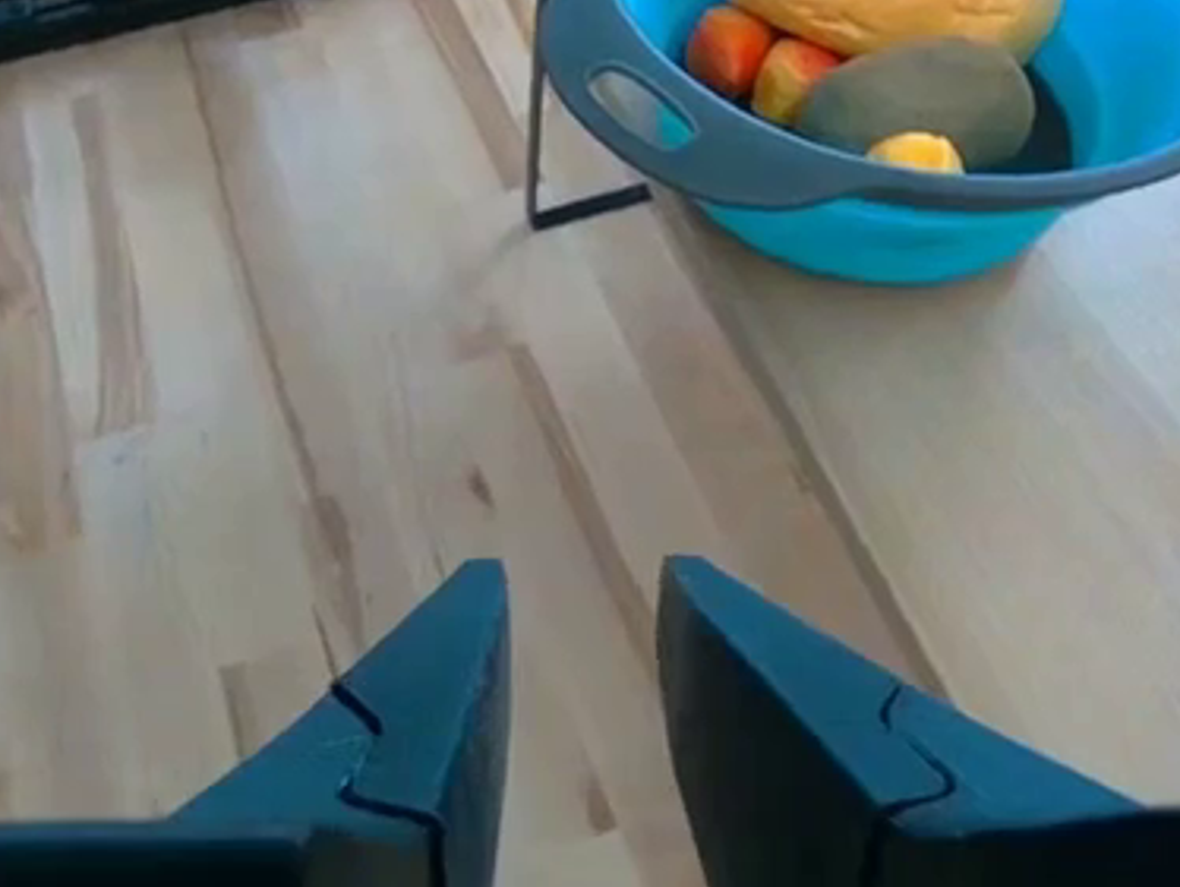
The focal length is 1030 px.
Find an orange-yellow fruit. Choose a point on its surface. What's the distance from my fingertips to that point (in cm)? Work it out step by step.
Where the fingertips would meet: at (606, 617), depth ≈ 10.9 cm
Orange-yellow fruit: at (733, 39), depth ≈ 34.9 cm
Ahead = object depth - fingertip depth = 34.9 - 10.9 = 24.0 cm
Right of the fingertips ≈ 6.7 cm
Down from the fingertips ≈ -15.5 cm
Straight-line distance = √(ahead² + right² + down²) = √(24.0² + 6.7² + (-15.5)²) = 29.3 cm
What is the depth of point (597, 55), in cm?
27.0
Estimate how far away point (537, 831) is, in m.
0.390
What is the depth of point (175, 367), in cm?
49.9
